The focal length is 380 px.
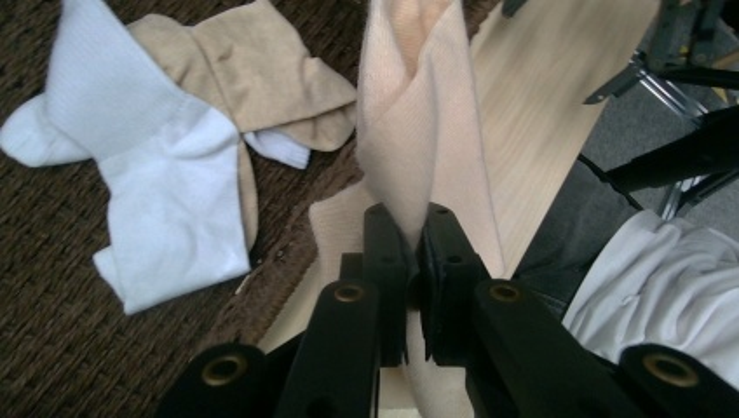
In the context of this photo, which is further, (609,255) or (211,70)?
(609,255)

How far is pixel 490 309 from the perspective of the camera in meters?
0.066

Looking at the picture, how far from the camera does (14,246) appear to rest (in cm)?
23.3

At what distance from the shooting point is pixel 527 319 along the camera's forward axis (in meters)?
0.063

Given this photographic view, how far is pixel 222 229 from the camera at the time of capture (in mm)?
248

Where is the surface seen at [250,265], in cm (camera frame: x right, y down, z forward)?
(-7.8, 3.7, 24.6)

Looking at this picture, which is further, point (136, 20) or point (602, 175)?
point (602, 175)

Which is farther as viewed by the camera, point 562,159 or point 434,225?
point 562,159

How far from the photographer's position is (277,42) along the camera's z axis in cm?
25.1

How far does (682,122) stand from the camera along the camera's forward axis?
4.065 feet

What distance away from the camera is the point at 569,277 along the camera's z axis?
0.421m

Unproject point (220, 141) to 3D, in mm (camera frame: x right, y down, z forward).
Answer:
(-99, -45, 251)

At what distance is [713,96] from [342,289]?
67.08 inches

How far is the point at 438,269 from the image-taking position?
7.9cm

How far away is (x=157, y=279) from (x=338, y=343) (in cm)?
22.0

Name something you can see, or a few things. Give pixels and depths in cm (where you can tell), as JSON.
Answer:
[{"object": "white sock", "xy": [143, 175], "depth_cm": 24.0}, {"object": "peach sock", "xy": [431, 131]}, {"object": "tan sock", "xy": [262, 82], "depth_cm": 25.7}]

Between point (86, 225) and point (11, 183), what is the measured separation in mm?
48

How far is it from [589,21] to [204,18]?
34.8 centimetres
